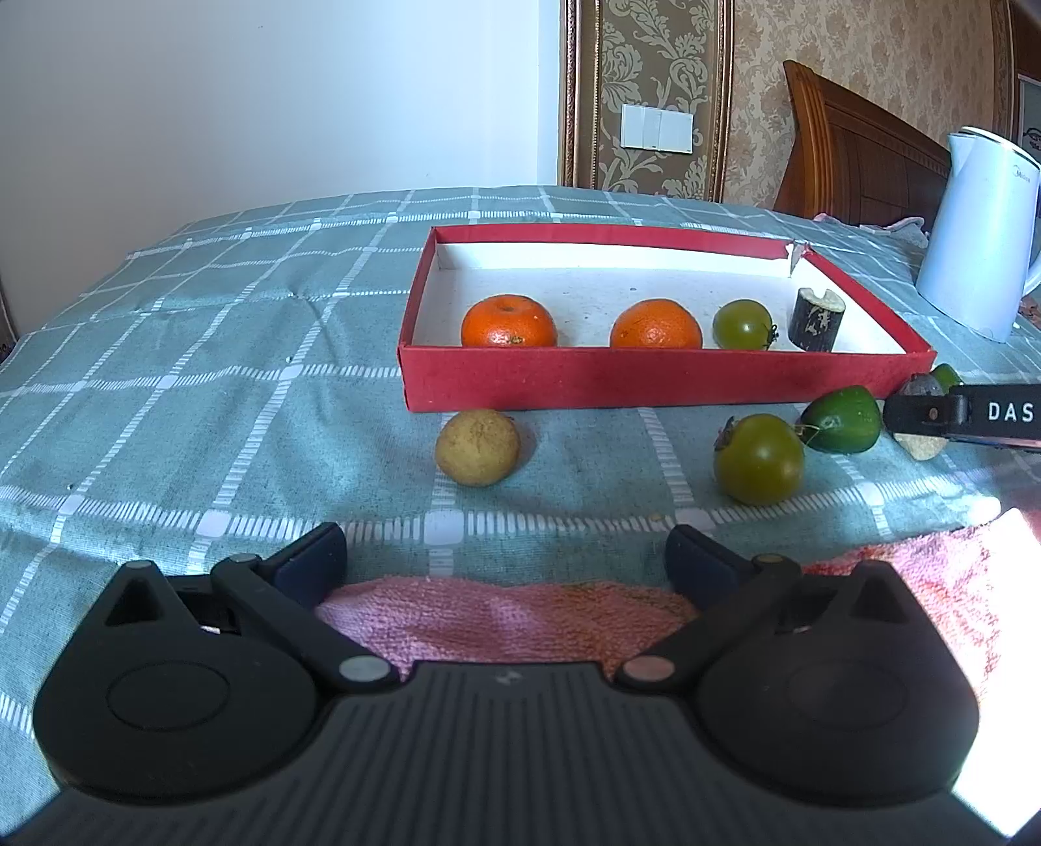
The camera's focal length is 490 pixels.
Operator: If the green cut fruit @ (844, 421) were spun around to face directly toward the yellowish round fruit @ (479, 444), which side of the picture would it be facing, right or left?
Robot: left
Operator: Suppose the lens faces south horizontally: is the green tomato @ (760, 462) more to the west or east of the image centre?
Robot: west
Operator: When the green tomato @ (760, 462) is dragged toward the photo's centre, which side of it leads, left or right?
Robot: left
